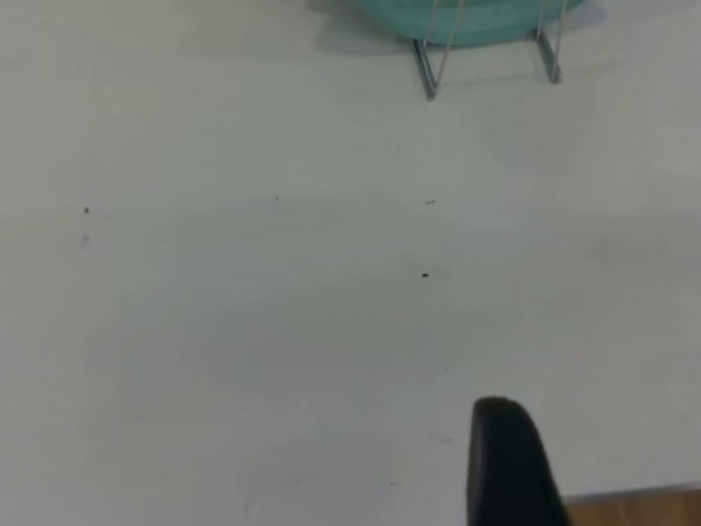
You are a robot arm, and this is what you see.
Along the camera's viewing axis, the surface at 563,19 is 22 inches out.
The picture puts the surface at 301,333 at a depth of 18 inches.
The distance from the camera to the surface at 481,152 is 21 inches.
In camera coordinates, the surface at 292,56 has a depth of 22 inches.
The surface at 21,214 and the surface at 292,56 are 8 inches apart.
The distance from the camera to the surface at 122,193 is 20 inches.
The picture puts the surface at 44,196 at a depth of 20 inches.
In the real scene, the surface at 122,193 and the surface at 44,196 are separated by 2 inches, point to point.
